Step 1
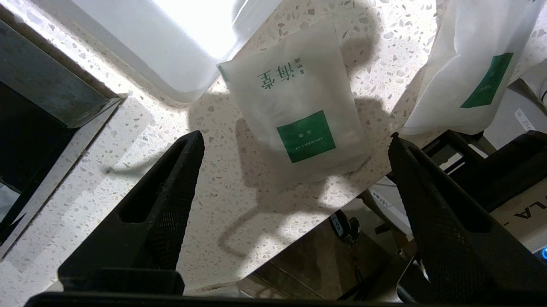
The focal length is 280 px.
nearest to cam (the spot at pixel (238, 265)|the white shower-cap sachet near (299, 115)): white shower-cap sachet near (299, 115)
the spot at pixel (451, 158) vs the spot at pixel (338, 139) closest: spot at pixel (338, 139)
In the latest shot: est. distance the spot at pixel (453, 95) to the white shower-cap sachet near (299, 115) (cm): 8.2
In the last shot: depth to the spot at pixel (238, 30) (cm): 16.0
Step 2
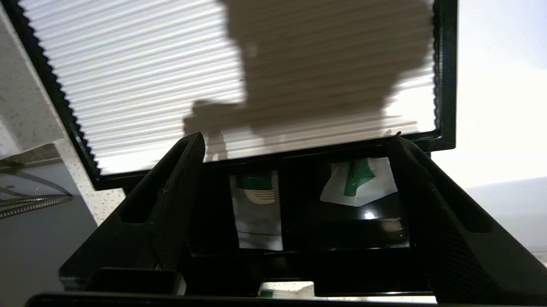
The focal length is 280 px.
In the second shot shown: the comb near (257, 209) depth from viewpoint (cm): 23.0
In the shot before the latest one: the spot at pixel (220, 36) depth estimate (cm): 16.3
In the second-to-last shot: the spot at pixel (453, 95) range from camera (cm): 14.4
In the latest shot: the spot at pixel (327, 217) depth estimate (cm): 22.7
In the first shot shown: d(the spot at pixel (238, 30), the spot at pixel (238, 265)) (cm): 19.3
